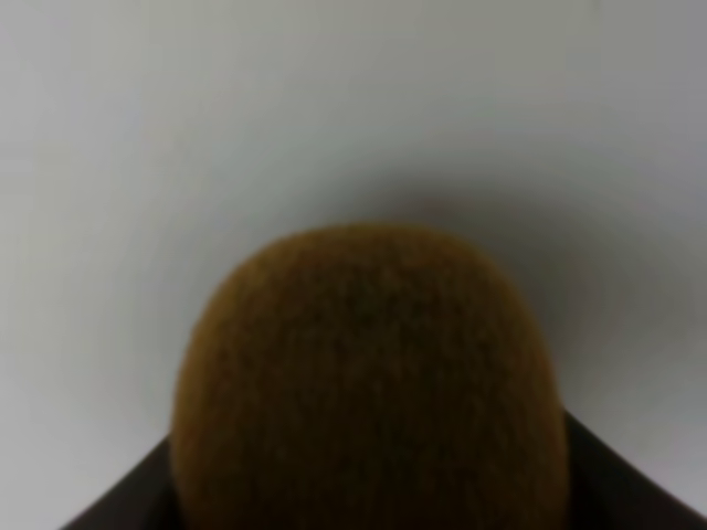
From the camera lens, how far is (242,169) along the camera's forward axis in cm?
12.1

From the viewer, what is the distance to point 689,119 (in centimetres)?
11.7

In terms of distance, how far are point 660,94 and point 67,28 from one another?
102 millimetres

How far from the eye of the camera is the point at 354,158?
0.394 ft

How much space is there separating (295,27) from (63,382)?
8.2 cm

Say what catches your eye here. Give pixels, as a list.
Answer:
- kiwi [370,387]

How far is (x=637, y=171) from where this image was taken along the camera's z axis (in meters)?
0.12

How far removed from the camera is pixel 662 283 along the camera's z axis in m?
0.13

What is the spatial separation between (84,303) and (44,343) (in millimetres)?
12

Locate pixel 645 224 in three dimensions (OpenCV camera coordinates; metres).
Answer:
(0.054, -0.008, 0.123)

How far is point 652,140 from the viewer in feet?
0.39

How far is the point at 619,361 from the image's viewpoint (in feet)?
0.43

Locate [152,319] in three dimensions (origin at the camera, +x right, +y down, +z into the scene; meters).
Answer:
(-0.038, 0.010, 0.130)

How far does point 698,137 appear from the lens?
0.388 ft

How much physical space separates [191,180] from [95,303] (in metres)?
0.03
